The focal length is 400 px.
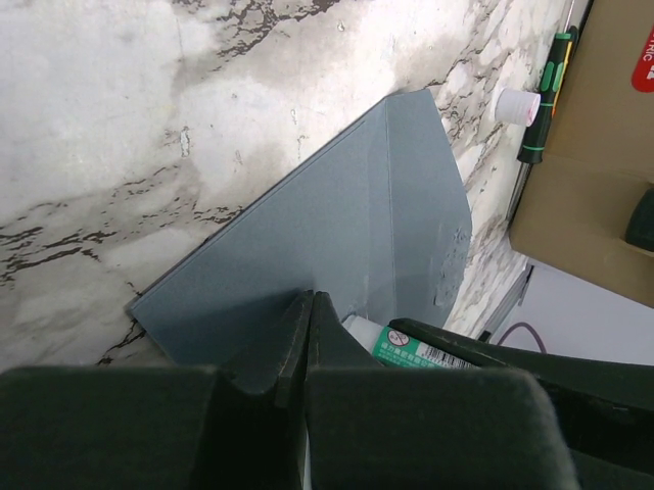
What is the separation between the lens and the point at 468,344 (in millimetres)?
176

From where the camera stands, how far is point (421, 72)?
161 millimetres

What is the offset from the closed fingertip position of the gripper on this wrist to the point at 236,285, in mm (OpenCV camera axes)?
(-21, -8, -30)

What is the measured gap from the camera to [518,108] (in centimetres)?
24.5

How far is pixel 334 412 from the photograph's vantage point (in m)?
0.03

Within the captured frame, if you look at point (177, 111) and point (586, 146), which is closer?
point (177, 111)

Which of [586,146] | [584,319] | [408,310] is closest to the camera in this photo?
[408,310]

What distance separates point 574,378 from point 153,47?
0.18 meters

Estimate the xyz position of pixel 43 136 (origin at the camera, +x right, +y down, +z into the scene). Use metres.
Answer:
(-0.049, -0.019, 0.067)

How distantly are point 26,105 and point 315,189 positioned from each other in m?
0.08

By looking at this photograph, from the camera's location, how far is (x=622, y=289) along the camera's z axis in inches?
14.33

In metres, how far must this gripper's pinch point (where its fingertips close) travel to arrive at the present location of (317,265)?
0.01

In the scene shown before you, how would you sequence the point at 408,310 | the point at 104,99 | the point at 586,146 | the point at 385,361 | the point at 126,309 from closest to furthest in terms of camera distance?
the point at 104,99
the point at 126,309
the point at 385,361
the point at 408,310
the point at 586,146

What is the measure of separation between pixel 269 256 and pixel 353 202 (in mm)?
44

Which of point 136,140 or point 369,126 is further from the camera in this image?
point 369,126

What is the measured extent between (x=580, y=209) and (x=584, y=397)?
26.9 cm

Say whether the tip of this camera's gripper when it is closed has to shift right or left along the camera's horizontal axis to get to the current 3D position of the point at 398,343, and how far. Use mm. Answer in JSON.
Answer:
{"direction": "right", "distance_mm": 36}

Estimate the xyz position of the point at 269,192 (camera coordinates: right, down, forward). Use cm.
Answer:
(-1.8, -1.7, 11.6)

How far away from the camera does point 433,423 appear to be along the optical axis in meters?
0.03

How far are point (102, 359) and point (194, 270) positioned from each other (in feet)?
0.10

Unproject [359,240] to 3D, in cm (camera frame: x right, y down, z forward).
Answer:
(1.2, -0.4, 16.8)

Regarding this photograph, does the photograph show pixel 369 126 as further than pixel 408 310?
No

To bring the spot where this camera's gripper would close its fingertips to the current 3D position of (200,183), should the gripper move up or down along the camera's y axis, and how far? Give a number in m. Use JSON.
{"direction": "up", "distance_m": 0.035}

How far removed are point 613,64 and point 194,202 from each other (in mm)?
392

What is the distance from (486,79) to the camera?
22.1cm

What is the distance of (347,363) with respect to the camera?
0.268ft

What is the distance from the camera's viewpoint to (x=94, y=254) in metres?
0.08
